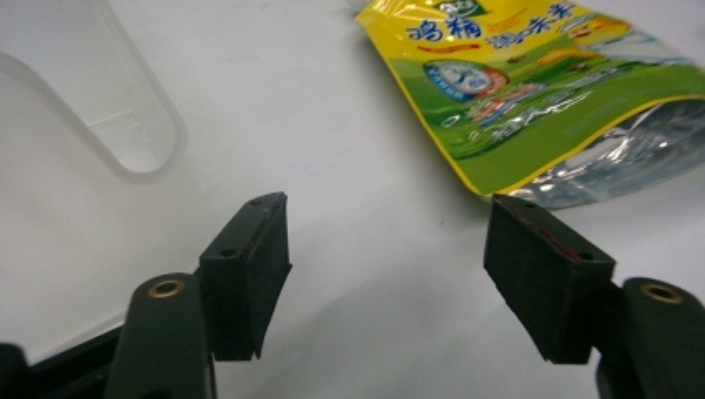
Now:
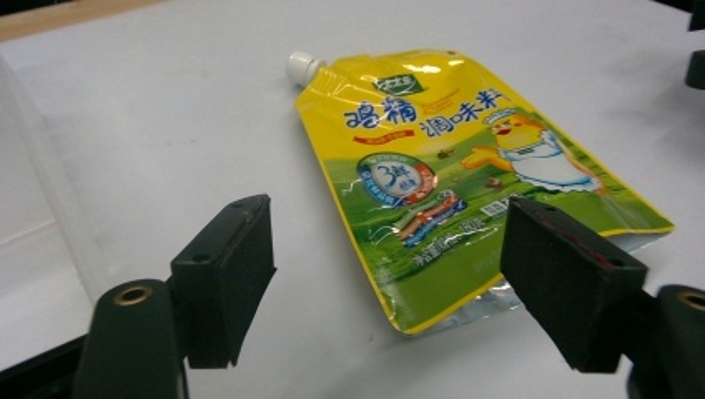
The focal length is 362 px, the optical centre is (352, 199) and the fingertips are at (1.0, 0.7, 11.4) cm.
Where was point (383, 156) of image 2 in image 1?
[449, 61]
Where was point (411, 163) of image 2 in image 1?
[479, 68]
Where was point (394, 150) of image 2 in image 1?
[461, 57]
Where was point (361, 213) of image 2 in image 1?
[431, 103]
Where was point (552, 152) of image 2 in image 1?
[645, 38]
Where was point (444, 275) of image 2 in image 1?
[528, 144]
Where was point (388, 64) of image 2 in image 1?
out of view
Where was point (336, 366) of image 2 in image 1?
[406, 244]
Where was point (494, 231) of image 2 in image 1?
[584, 98]
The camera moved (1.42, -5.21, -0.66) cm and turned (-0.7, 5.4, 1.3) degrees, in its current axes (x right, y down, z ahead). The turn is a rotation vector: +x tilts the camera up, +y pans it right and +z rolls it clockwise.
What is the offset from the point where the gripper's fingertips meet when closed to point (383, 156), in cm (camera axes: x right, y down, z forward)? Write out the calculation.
In image 1: (449, 61)
Lens distortion: small
With the camera's turn undone = (449, 61) rotated by (0.7, -5.4, -1.3) degrees = (410, 57)
Shift in y = 57 − 156 = -99 px
Pixels from centre = 57 − 199 = -142 px
Depth = (focal length × move down − pixels from centre × move ahead) / shift = (362 × (-5.21) − (-142) × (-0.66)) / (-99) = (-1886.02 − 93.72) / (-99) = -1979.74 / (-99) = 20.0 cm
Right of the camera = (x − centre x) × depth / focal length = (383 − 352) × 20.0 / 362 = 1.7 cm
Down from the camera = (y − centre y) × depth / focal length = (156 − 199) × 20.0 / 362 = -2.4 cm
From the fingertips = (right, down, depth) − fingertips = (1.7, -2.4, 20.0) − (1.0, 0.7, 11.4) = (0.7, -3.1, 8.6) cm
Is that point where the fingertips would close? no
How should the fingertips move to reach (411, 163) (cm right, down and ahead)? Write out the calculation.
In image 1: (479, 68)
Lens distortion: small
With the camera's turn undone = (479, 68) rotated by (0.7, -5.4, -1.3) degrees = (439, 64)
Shift in y = 64 − 163 = -99 px
Pixels from centre = 64 − 199 = -135 px
Depth = (focal length × move down − pixels from centre × move ahead) / shift = (362 × (-5.21) − (-135) × (-0.66)) / (-99) = (-1886.02 − 89.1) / (-99) = -1975.12 / (-99) = 20.0 cm
Right of the camera = (x − centre x) × depth / focal length = (411 − 352) × 20.0 / 362 = 3.3 cm
Down from the camera = (y − centre y) × depth / focal length = (163 − 199) × 20.0 / 362 = -2.0 cm
From the fingertips = (right, down, depth) − fingertips = (3.3, -2.0, 20.0) − (1.0, 0.7, 11.4) = (2.3, -2.7, 8.6) cm
Is that point where the fingertips would close? no
